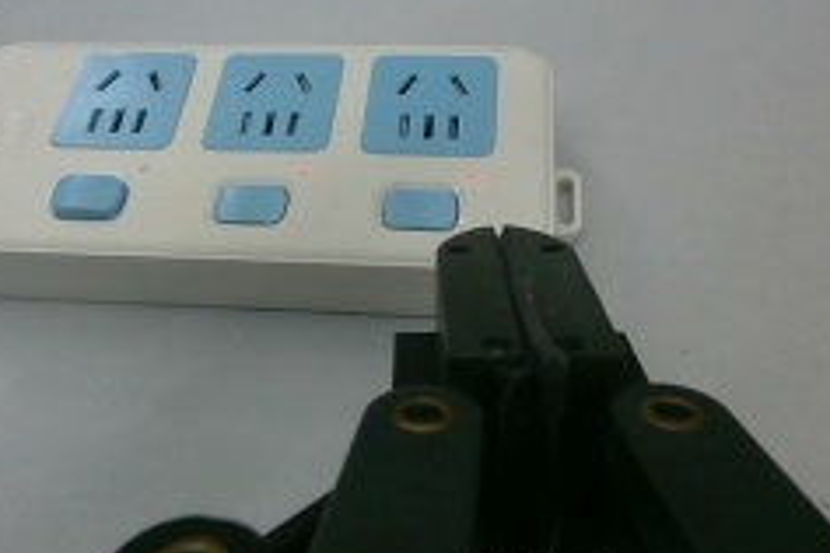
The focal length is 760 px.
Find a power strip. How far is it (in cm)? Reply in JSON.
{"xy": [187, 176], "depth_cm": 19.3}
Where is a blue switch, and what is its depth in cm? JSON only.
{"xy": [418, 211], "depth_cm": 18.4}
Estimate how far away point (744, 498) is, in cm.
6.1
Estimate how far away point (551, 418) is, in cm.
8.1
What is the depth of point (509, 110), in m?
0.198
